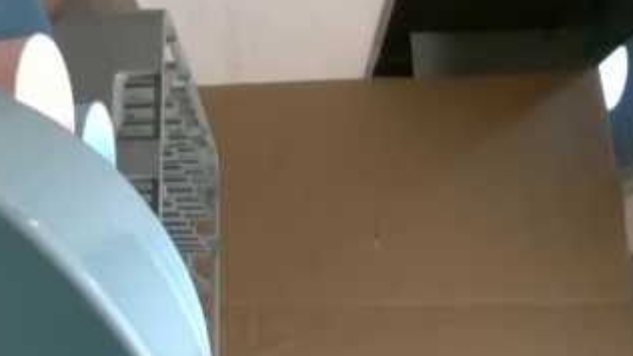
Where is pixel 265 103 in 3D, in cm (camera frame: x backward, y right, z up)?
(-124.3, -10.1, 14.2)

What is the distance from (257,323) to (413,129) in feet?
1.50

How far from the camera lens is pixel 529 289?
3.875 ft

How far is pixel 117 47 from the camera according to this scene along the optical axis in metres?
0.56

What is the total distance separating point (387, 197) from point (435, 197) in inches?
3.33

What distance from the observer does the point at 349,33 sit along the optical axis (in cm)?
104.7

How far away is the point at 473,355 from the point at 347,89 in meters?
0.52

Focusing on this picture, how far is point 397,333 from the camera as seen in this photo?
3.745 ft

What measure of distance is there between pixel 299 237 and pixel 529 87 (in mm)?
516

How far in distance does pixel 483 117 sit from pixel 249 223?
18.69 inches

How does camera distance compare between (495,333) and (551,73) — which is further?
(551,73)

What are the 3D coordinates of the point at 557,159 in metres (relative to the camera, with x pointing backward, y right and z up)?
(-1.256, 0.422, 0.033)

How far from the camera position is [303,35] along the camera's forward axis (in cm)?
102.2

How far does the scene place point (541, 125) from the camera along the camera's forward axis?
1.27m

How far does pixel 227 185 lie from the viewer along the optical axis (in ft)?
3.89

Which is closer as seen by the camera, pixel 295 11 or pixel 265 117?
pixel 295 11

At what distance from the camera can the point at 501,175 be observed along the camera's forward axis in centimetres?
123.8

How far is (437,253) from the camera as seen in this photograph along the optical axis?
118.7 cm

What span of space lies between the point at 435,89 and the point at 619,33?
0.40 meters

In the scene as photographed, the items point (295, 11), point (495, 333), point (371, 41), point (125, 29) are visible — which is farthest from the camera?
point (495, 333)

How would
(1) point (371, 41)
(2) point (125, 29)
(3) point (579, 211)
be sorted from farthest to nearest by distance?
1. (3) point (579, 211)
2. (1) point (371, 41)
3. (2) point (125, 29)

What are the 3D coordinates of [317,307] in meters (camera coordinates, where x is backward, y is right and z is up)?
(-1.141, -0.003, -0.224)

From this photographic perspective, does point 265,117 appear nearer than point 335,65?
No
